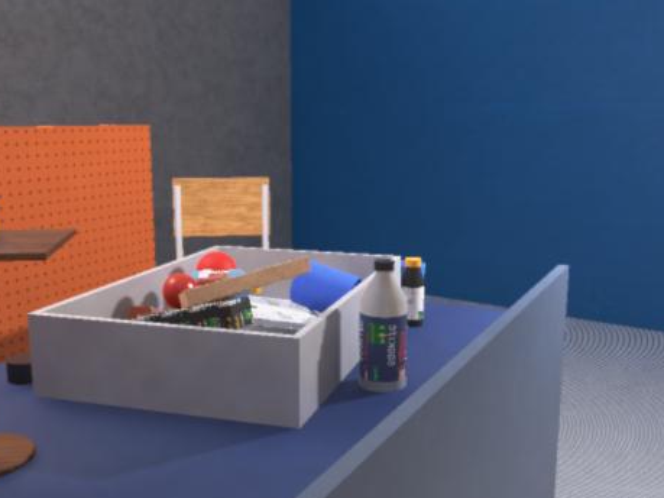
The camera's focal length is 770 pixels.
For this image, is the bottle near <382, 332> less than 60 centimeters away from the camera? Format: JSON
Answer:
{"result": false}
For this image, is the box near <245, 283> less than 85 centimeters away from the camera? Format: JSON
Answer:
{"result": false}
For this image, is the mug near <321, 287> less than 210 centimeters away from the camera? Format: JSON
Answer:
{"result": true}
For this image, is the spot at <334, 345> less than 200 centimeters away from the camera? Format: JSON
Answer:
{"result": true}
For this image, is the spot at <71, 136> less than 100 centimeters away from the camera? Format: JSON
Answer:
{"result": false}
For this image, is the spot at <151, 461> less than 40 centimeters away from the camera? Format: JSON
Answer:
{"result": false}
